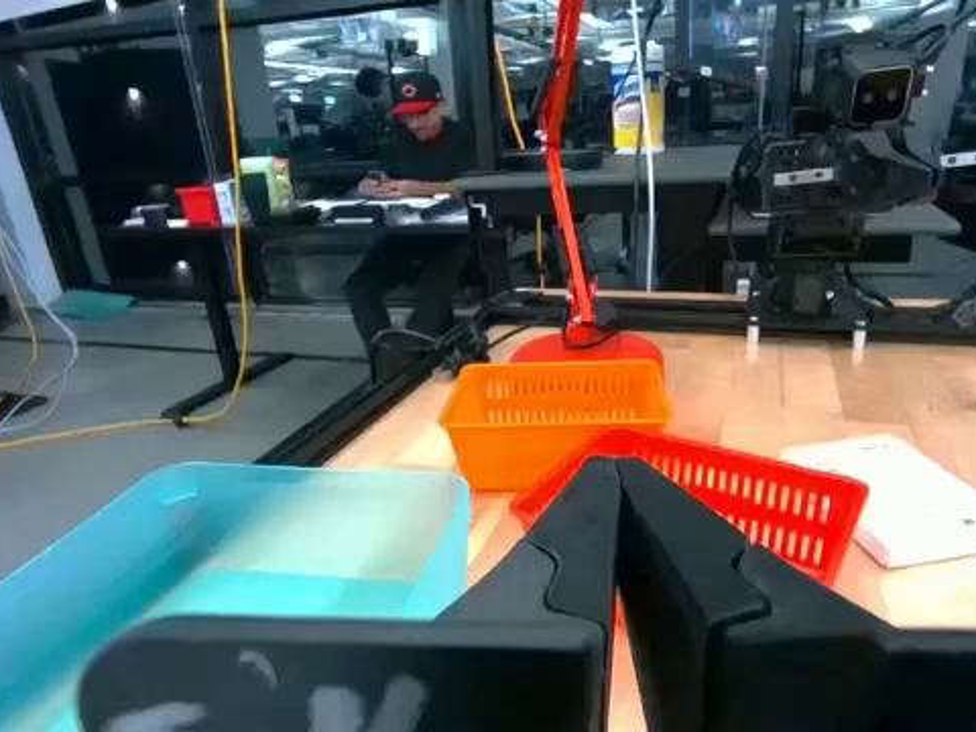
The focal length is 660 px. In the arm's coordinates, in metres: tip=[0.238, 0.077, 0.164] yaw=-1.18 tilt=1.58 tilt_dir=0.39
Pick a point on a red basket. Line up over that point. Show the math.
Red basket: pixel (787, 505)
Spot straight below the gripper: below the image
Offset right in the image ≈ 0.121 m
Offset up in the image ≈ 0.218 m
Image right, in the arm's axes = (cos(yaw), sin(yaw)) = (cos(-1.18), sin(-1.18)) = (0.381, -0.925)
Image up, in the arm's axes = (-sin(yaw), cos(yaw)) = (0.925, 0.381)
Move = offset right × image right + offset up × image up = 0.121 × (0.381, -0.925) + 0.218 × (0.925, 0.381) = (0.248, -0.029) m
New position = tip + move = (0.238, 0.077) + (0.248, -0.029) = (0.486, 0.048) m
Distance to move = √(0.248² + (-0.029)²) = 0.250 m
Already lined up (within 0.02 m)? 0.250 ≥ 0.02, so no
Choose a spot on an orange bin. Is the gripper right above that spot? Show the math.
Orange bin: pixel (529, 399)
Spot straight below the gripper: below the image
Offset right in the image ≈ -0.022 m
Offset up in the image ≈ 0.394 m
Image right, in the arm's axes = (cos(yaw), sin(yaw)) = (cos(-1.18), sin(-1.18)) = (0.381, -0.925)
Image up, in the arm's axes = (-sin(yaw), cos(yaw)) = (0.925, 0.381)
Move = offset right × image right + offset up × image up = -0.022 × (0.381, -0.925) + 0.394 × (0.925, 0.381) = (0.356, 0.170) m
New position = tip + move = (0.238, 0.077) + (0.356, 0.170) = (0.594, 0.247) m
Distance to move = √(0.356² + 0.170²) = 0.395 m
Lined up (within 0.02 m)? 0.395 ≥ 0.02, so no
